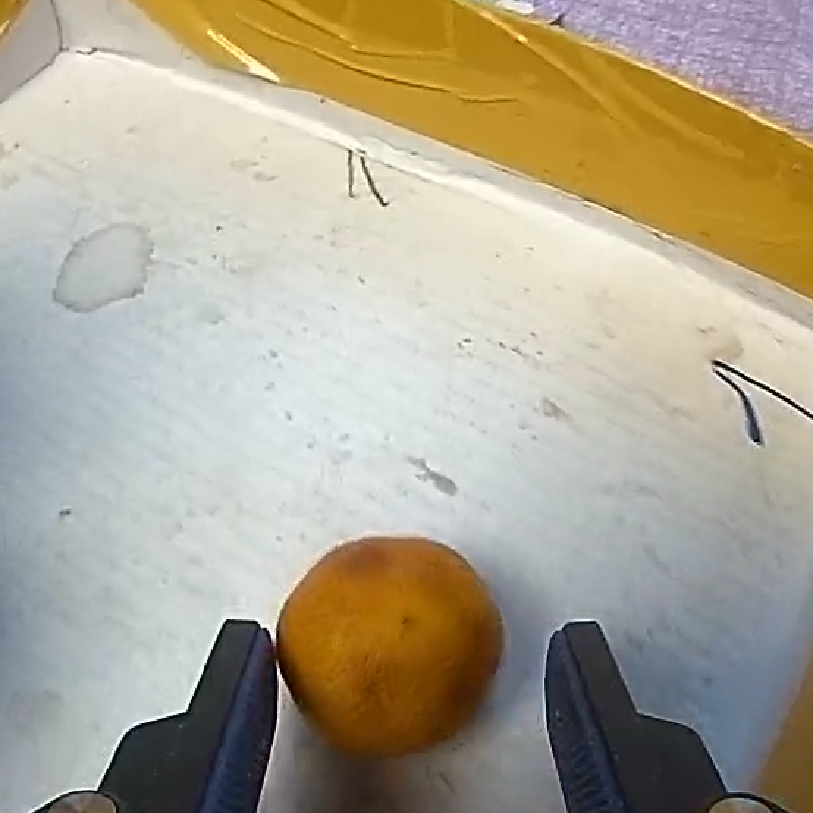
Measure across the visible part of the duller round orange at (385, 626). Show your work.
True size ≈ 3.0 cm
Edges: (357, 539), (427, 750)
Size in pixels = √((427 - 357)² + (750 - 539)²) = 222 px
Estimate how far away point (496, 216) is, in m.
0.183
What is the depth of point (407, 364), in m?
0.167
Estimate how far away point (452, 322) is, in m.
0.171
